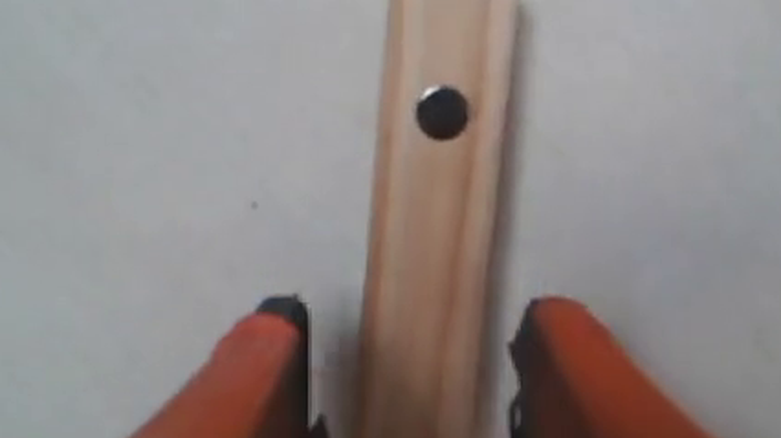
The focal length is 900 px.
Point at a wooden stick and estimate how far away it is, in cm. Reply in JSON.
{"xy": [450, 33], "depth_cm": 11.7}
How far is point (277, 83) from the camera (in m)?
0.13
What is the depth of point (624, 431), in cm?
8.4
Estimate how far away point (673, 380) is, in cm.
13.5
